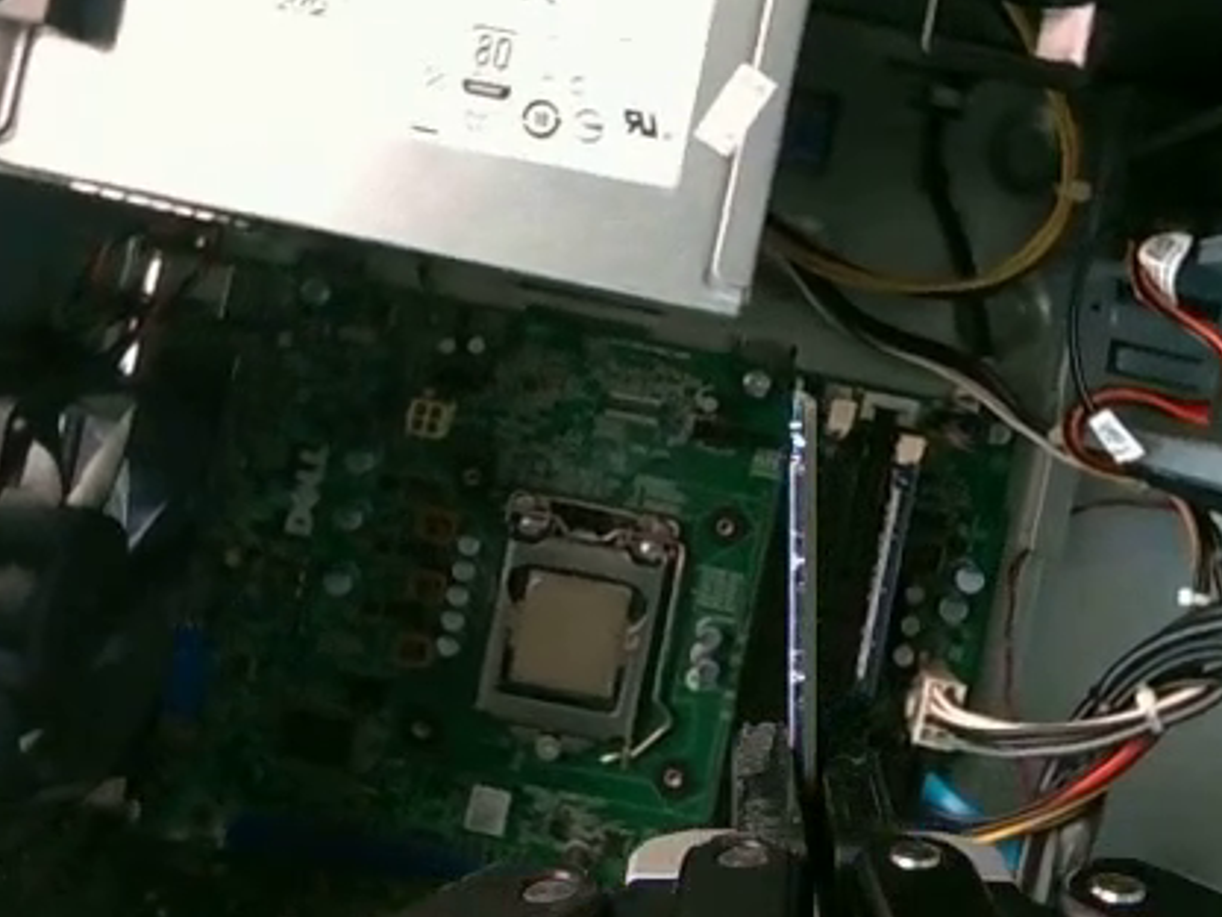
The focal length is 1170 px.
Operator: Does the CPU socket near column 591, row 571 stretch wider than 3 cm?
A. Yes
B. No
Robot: A. Yes
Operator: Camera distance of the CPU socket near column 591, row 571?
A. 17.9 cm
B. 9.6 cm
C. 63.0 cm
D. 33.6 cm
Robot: D. 33.6 cm
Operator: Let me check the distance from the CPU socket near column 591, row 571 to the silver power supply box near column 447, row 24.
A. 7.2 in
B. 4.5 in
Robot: A. 7.2 in
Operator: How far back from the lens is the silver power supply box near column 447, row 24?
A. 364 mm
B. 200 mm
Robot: B. 200 mm
